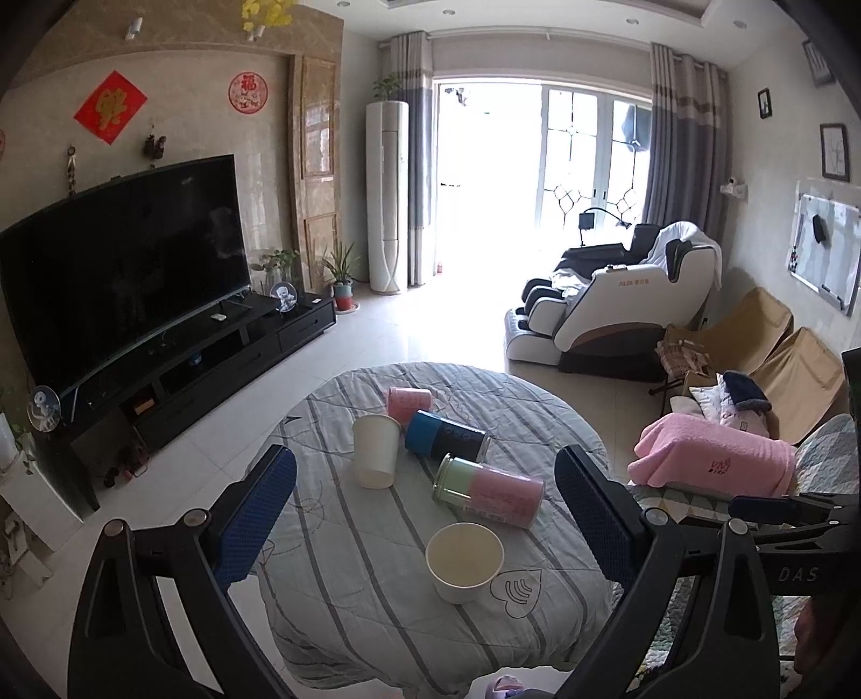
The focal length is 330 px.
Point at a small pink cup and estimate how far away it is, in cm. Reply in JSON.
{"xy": [404, 401], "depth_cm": 50.7}
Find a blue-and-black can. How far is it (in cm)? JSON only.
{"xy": [431, 435], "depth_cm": 44.9}
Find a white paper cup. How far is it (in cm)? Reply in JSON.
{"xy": [464, 554], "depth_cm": 27.6}
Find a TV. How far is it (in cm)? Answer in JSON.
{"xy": [166, 234], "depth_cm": 119.5}
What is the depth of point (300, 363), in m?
1.94
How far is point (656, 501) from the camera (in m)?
0.69
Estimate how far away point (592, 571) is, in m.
0.30
